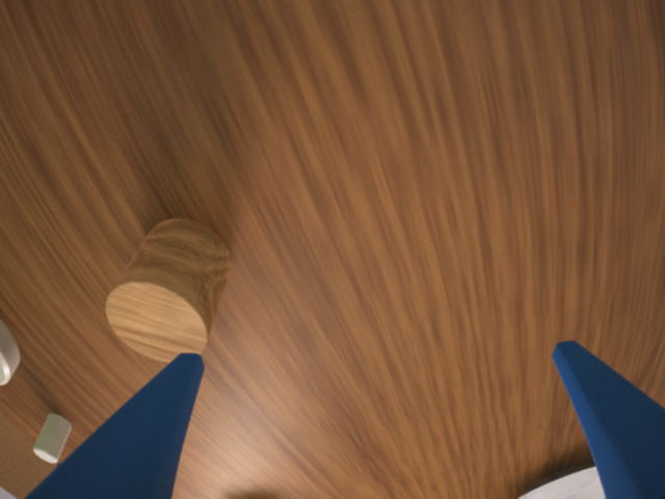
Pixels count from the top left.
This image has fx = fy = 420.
Is the cylinder near (170, 290) beyond where the jaws end up after a 10 millimetres advance along their pointing direction? Reply YES or NO. YES.
How should the TCP move vertically in its camera image, up or down, to point straight at the plate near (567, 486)? Down.
Does the plate lie left or right of the jaws? Right.
How much lateral travel brings the tool tip in line with the cylinder near (170, 290)? (in millimeters) Spell it out. Seventy-four millimetres to the left.
Work out how far the gripper fingertips are from the cylinder near (52, 438). (in millimeters) Spell it out. Three hundred sixteen millimetres.
Sideways move to line up with pixel (586, 116), please. (in millimeters) Spell it out. Ninety-two millimetres to the right.
How far must you still advance to be level with the plate? (in millimeters) Spell it out. Eighty-seven millimetres.
Is pixel (662, 371) leftwards compared to the claw? Reply YES or NO. NO.
